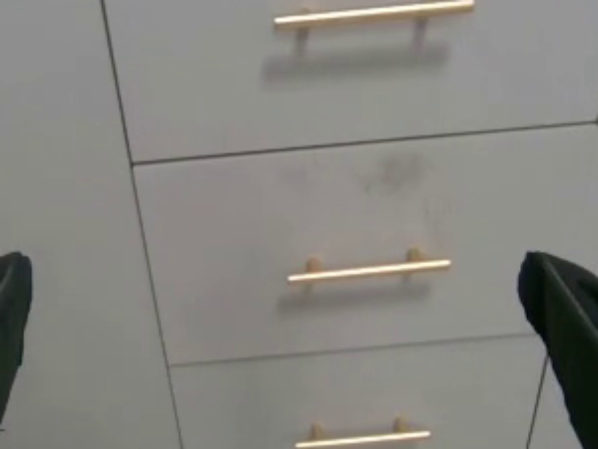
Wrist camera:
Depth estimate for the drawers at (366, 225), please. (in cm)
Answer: about 61.4 cm
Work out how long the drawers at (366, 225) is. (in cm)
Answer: about 41.6 cm
